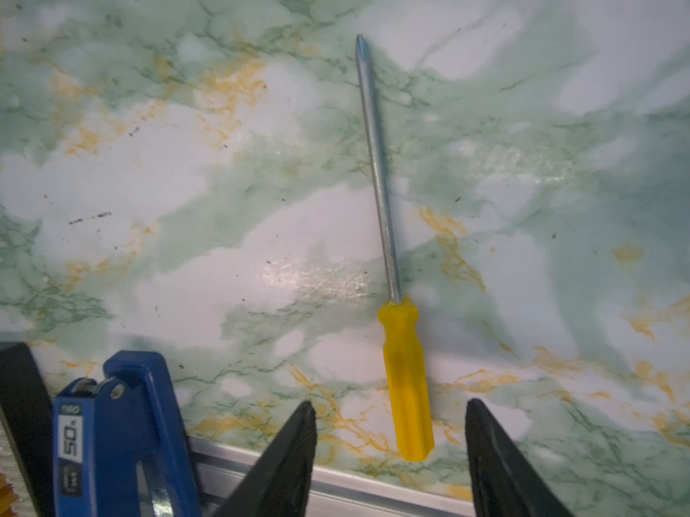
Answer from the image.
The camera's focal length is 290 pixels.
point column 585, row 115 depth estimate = 8.8 cm
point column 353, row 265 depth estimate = 12.5 cm
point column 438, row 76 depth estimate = 9.8 cm
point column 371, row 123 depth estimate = 10.6 cm
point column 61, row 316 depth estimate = 18.2 cm
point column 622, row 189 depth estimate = 9.0 cm
